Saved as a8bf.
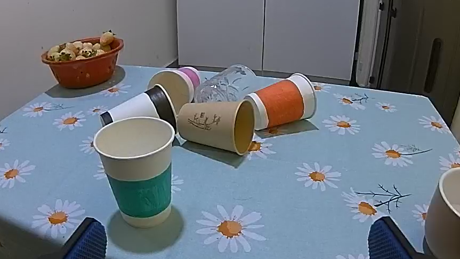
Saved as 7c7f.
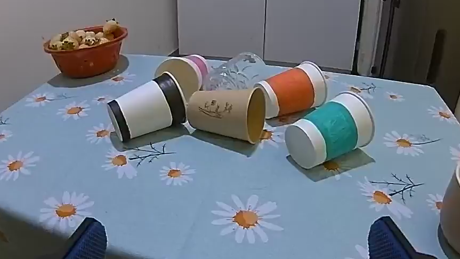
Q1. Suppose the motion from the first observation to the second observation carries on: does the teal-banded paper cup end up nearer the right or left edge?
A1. Right.

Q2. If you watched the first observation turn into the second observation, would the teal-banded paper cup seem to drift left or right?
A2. Right.

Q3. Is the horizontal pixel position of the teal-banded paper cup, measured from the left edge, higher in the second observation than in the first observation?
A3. Yes.

